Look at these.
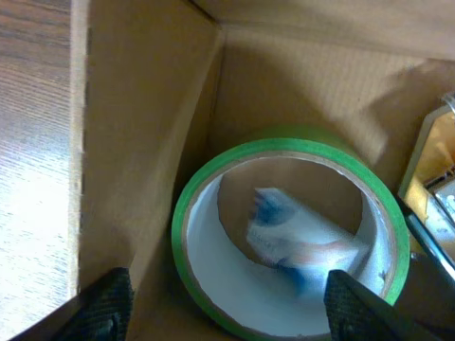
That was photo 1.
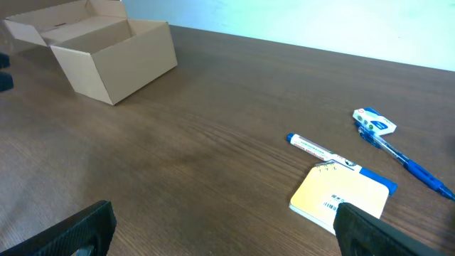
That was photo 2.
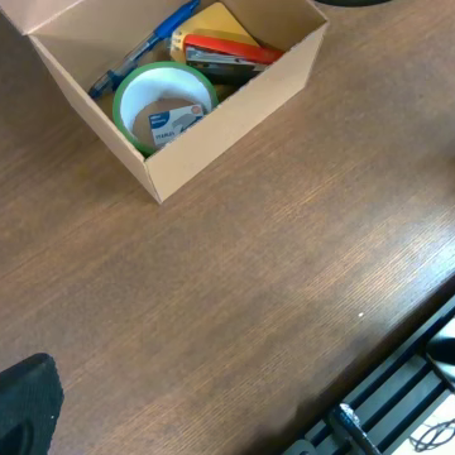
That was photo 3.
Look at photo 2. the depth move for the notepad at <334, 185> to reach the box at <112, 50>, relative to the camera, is farther
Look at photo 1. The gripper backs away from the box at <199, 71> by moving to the right.
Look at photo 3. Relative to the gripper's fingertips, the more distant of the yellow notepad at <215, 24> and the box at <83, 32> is the yellow notepad.
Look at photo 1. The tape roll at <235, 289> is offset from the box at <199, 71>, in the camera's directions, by 1.5 centimetres right, 9.5 centimetres down and 2.0 centimetres forward.
